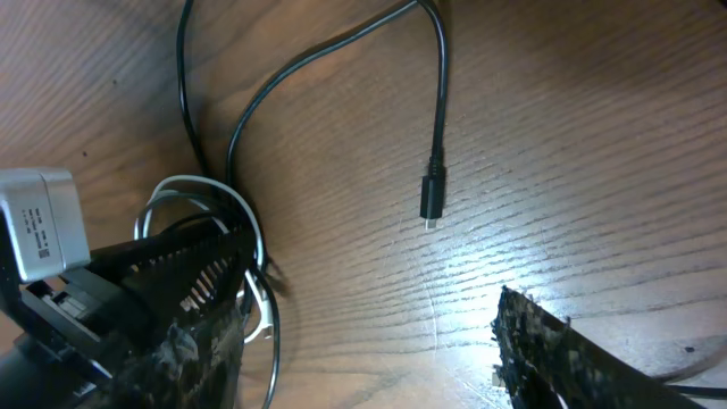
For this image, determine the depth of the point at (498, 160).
about 17.4 centimetres
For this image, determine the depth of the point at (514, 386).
about 8.3 centimetres
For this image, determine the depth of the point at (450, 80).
about 17.2 centimetres
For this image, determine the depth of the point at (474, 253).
about 19.2 centimetres
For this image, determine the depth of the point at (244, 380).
about 30.4 centimetres
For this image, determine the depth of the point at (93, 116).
about 28.4 centimetres
